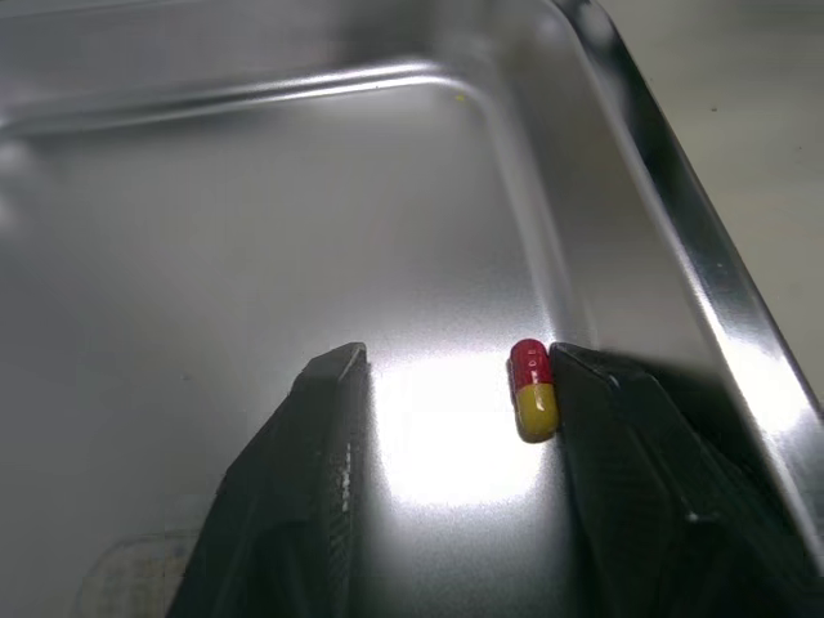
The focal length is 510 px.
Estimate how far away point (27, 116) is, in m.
0.151
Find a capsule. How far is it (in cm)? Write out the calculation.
Location: (533, 389)
Endpoints: (525, 340), (542, 439)
Size in pixels = sqrt((542 - 525)**2 + (439 - 340)**2) = 100 px
Real size ~ 1.9 cm
Distance from the camera = focal length * real size / size in pixels = 510 * 1.9 / 100 = 9.7 cm
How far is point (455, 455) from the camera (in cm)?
9.9
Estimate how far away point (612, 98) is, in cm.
10.6
